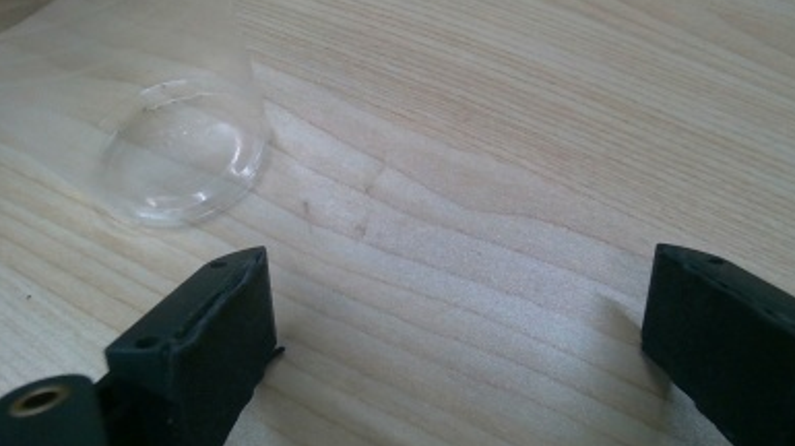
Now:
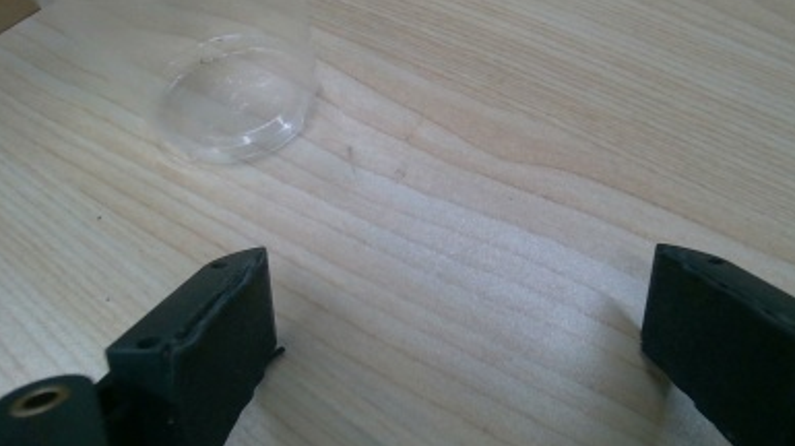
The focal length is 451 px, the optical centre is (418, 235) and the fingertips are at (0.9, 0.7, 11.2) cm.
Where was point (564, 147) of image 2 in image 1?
[535, 192]
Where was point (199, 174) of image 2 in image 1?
[142, 240]
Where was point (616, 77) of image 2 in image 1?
[587, 110]
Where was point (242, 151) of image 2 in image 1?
[189, 212]
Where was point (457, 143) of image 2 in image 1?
[421, 193]
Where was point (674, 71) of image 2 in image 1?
[646, 101]
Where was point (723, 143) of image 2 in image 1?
[701, 180]
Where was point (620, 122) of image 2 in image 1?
[593, 161]
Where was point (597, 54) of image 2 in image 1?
[566, 85]
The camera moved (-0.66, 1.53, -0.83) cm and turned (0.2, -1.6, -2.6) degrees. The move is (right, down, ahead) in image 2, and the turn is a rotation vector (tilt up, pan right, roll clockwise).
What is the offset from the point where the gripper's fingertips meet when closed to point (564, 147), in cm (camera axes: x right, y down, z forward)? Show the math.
In image 1: (535, 192)
Lens distortion: small
Corrected for the turn = (535, 192) rotated by (-0.2, 1.6, 2.6) degrees = (550, 199)
Parallax in y = 199 - 147 = 52 px
Pixels from centre = 199 - 235 = -36 px
Depth = (focal length * move down - pixels from centre * move ahead) / parallax = (451 * 1.53 - (-36) * (-0.83)) / 52 = (690.03 - 29.88) / 52 = 660.15 / 52 = 12.7 cm
Right of the camera = (x - centre x) * depth / focal length = (564 - 418) * 12.7 / 451 = 4.1 cm
Down from the camera = (y - centre y) * depth / focal length = (147 - 235) * 12.7 / 451 = -2.5 cm
Offset = (right, down, depth) - fingertips = (4.1, -2.5, 12.7) - (0.9, 0.7, 11.2) = (3.2, -3.2, 1.5) cm
Between the fingers? no
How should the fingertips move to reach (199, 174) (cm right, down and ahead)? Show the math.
In image 1: (142, 240)
Lens distortion: small
Corrected for the turn = (142, 240) rotated by (-0.2, 1.6, 2.6) degrees = (159, 229)
Parallax in y = 229 - 174 = 55 px
Pixels from centre = 229 - 235 = -6 px
Depth = (focal length * move down - pixels from centre * move ahead) / parallax = (451 * 1.53 - (-6) * (-0.83)) / 55 = (690.03 - 4.98) / 55 = 685.05 / 55 = 12.5 cm
Right of the camera = (x - centre x) * depth / focal length = (199 - 418) * 12.5 / 451 = -6.1 cm
Down from the camera = (y - centre y) * depth / focal length = (174 - 235) * 12.5 / 451 = -1.7 cm
Offset = (right, down, depth) - fingertips = (-6.1, -1.7, 12.5) - (0.9, 0.7, 11.2) = (-7.0, -2.4, 1.3) cm
Between the fingers? no
